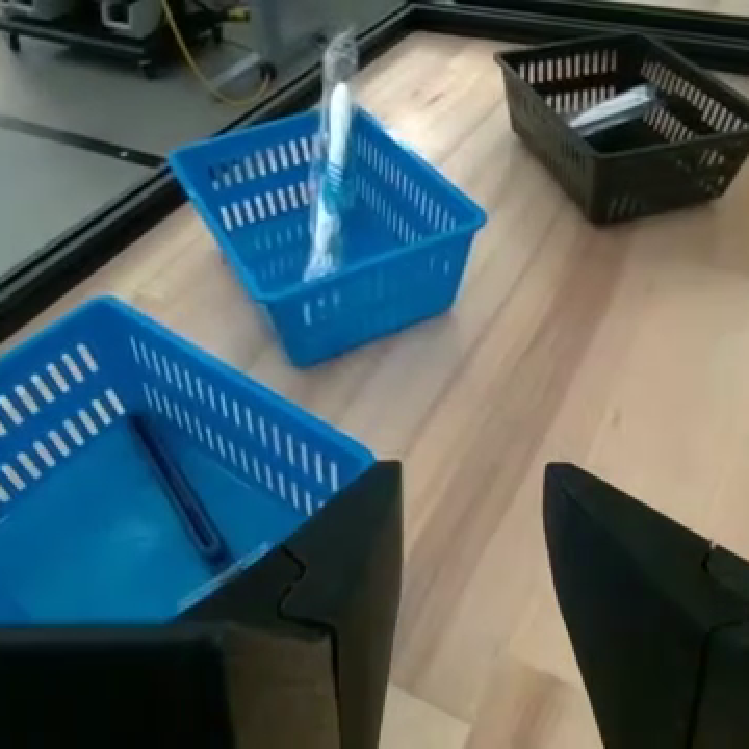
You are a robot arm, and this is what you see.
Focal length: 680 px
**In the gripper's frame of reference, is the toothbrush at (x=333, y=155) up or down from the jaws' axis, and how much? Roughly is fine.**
0.05 m up

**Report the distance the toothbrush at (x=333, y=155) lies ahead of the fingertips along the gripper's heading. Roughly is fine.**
0.29 m

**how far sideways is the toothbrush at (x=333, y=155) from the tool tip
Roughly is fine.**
0.06 m left

